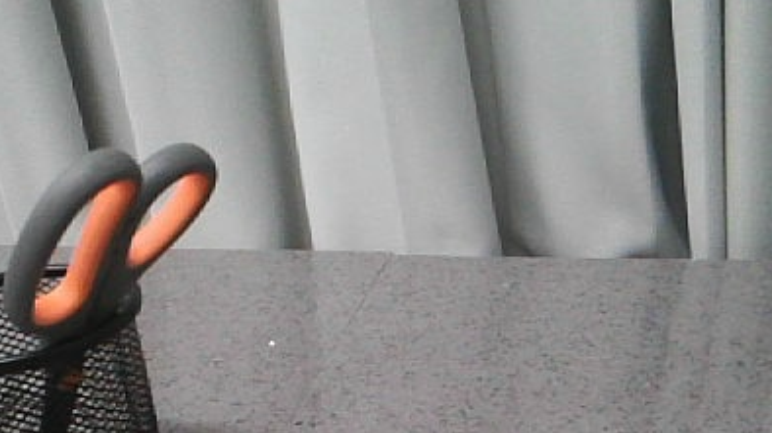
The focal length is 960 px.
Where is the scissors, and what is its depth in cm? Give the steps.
Position in the image: (118, 245)
Edge pixels: (18, 324), (171, 145)
Size in pixels = √((171 - 18)² + (324 - 145)²) = 235 px
Physical size ≈ 7.6 cm
Depth = focal length × physical size / size in pixels = 960 × 7.6 / 235 = 31.0 cm
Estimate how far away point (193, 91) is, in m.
0.65
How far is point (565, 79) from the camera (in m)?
0.61
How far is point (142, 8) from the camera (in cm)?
62.6
